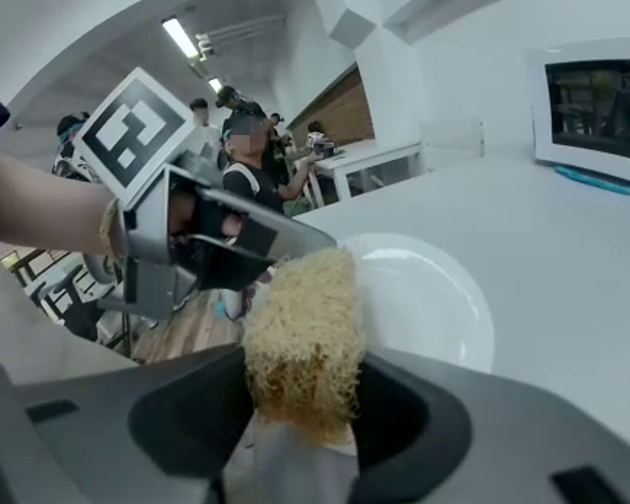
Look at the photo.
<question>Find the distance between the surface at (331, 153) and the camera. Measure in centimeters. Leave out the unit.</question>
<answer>119.4</answer>
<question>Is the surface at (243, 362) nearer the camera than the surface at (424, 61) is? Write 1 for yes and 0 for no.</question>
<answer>1</answer>
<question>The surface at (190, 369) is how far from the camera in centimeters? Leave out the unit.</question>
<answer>6.2</answer>
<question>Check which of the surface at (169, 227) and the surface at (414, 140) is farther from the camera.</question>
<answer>surface at (414, 140)</answer>
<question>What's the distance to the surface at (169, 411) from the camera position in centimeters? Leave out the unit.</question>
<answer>4.7</answer>
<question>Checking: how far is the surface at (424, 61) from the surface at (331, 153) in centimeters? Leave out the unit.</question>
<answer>80.3</answer>
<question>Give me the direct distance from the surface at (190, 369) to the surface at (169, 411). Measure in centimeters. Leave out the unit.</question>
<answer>1.7</answer>
